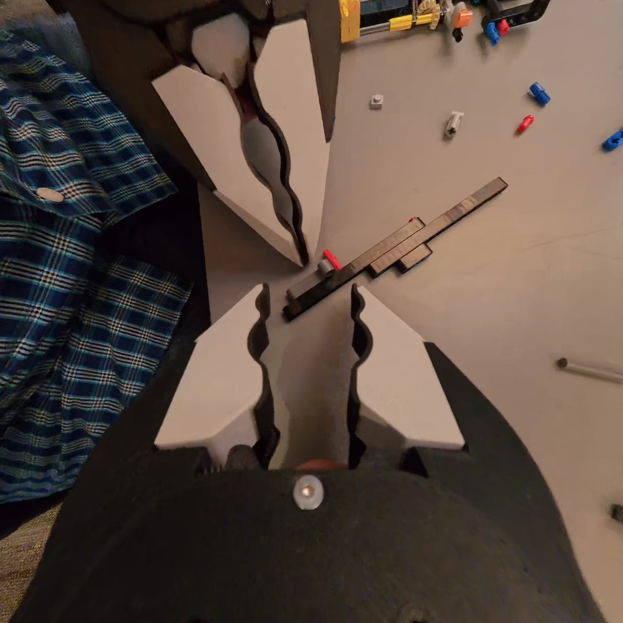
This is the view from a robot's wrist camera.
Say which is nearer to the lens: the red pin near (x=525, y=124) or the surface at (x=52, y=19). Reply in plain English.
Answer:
Of the two, the red pin near (x=525, y=124) and the surface at (x=52, y=19), the one nearest the camera is the red pin near (x=525, y=124).
